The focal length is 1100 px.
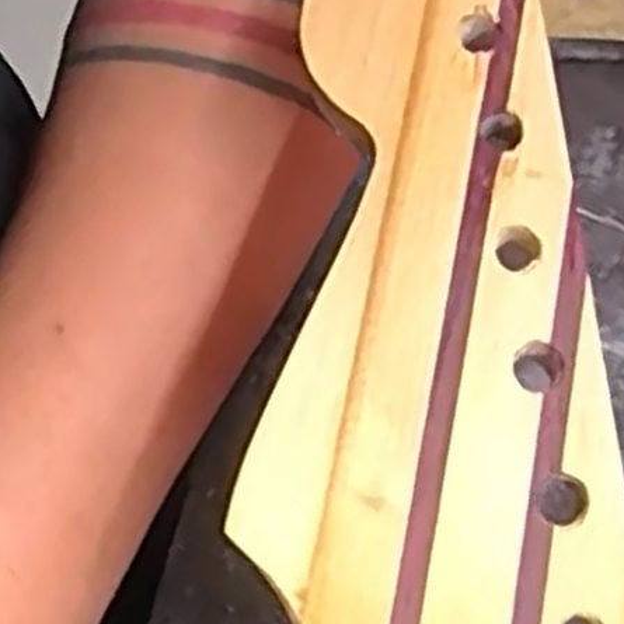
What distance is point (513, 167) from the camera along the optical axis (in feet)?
0.719

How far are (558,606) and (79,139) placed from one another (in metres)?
0.159

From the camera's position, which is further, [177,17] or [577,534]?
[177,17]

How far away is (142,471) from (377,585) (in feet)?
0.284

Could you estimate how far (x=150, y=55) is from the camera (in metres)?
0.277

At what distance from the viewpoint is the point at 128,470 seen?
26.9 cm

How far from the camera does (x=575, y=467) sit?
20.2cm

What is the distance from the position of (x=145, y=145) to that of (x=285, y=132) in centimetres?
3.5

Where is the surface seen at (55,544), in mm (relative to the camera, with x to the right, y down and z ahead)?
(-55, 50, 258)

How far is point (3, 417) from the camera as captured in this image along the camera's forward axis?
25.8cm

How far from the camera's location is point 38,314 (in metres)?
0.266

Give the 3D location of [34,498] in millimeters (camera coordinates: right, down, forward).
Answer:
(-60, 39, 256)

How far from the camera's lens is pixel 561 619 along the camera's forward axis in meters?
0.197

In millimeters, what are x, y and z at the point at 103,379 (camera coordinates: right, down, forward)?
(-47, 14, 263)

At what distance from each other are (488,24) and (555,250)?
0.171 feet

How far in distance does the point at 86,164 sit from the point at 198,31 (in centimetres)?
4.3

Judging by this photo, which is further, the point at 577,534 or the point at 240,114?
the point at 240,114

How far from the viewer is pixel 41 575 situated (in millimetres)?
256

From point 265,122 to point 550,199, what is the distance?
0.294 feet

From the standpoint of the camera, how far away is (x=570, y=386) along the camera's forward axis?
20.4 centimetres
